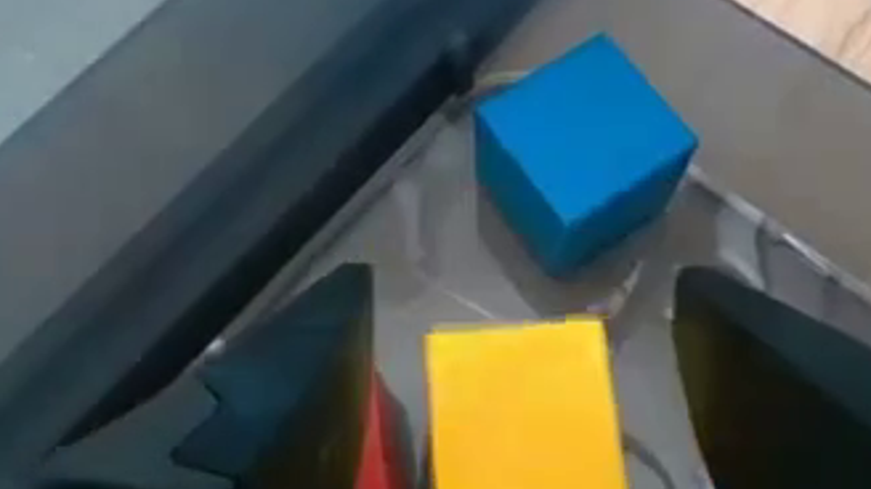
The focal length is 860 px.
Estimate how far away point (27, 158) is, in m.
0.118
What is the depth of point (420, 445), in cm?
16.8
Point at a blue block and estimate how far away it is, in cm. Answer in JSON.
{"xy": [582, 136], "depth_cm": 15.6}
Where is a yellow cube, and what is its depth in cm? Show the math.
Pixel: (529, 466)
Endpoints: (430, 432), (616, 417)
Apparent size = sqrt((616 - 430)^2 + (432 - 417)^2) = 187 px
Real size: about 2.9 cm
Depth = focal length * real size / apparent size = 860 * 2.9 / 187 = 13.3 cm
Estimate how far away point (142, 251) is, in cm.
16.3
